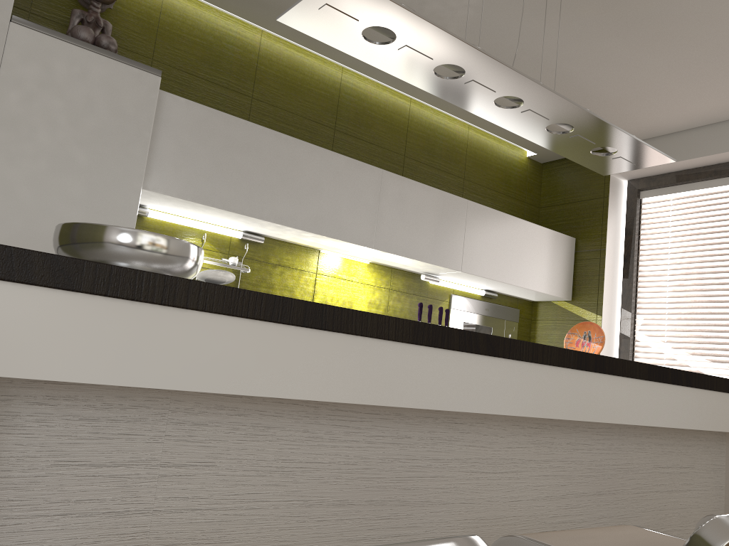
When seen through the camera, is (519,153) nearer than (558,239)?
No

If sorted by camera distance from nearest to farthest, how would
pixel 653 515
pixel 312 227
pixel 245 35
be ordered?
pixel 653 515, pixel 312 227, pixel 245 35

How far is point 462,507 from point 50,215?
169 cm

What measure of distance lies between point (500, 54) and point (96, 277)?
270cm

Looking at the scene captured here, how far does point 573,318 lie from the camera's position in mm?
4233

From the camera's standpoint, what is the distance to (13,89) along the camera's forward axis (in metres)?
2.18

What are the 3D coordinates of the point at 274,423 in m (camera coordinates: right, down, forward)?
(-0.21, 0.34, 1.44)

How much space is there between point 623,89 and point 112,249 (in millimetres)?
3048

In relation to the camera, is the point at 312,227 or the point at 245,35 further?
the point at 245,35

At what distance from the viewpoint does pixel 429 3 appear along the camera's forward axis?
2.84m

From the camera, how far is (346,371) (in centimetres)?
132

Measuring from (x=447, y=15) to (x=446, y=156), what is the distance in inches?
49.2

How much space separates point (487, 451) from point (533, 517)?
1.01 ft

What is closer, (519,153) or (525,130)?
(525,130)

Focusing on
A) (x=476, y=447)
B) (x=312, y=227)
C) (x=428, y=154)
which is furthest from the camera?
(x=428, y=154)

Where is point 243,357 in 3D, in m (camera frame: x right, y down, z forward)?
(-0.23, 0.16, 1.18)

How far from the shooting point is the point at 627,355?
405 centimetres

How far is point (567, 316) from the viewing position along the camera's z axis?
14.0 feet

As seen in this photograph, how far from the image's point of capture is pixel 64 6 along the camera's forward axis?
273 cm

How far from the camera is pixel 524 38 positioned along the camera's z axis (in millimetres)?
3037

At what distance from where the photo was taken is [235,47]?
3.22 m

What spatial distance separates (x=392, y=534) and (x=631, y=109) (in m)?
2.97

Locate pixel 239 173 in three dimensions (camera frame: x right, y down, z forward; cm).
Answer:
(-56, -44, 283)
